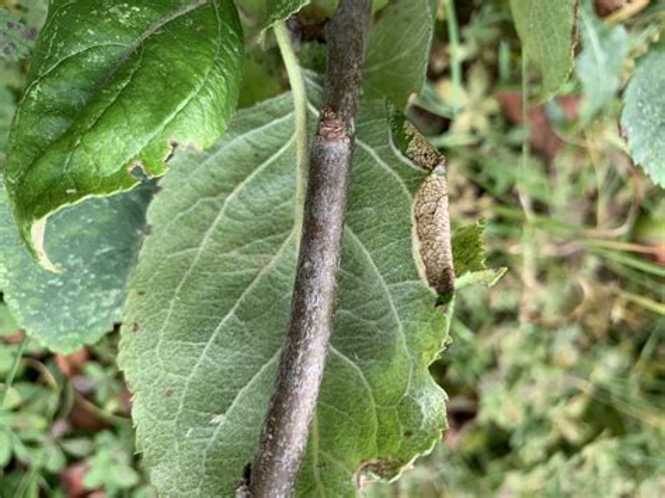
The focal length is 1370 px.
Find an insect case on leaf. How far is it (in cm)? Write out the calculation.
Position in the image: (430, 208)
Opposite edges: (401, 114), (446, 302)
Apparent span = √((446 − 401)² + (302 − 114)²) = 193 px
Actual span ≈ 3.0 cm
Depth = focal length × actual span ÷ apparent span = 1370 × 3.0 ÷ 193 = 21.3 cm
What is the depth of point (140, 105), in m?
0.189
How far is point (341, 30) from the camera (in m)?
0.223
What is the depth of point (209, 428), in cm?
22.0
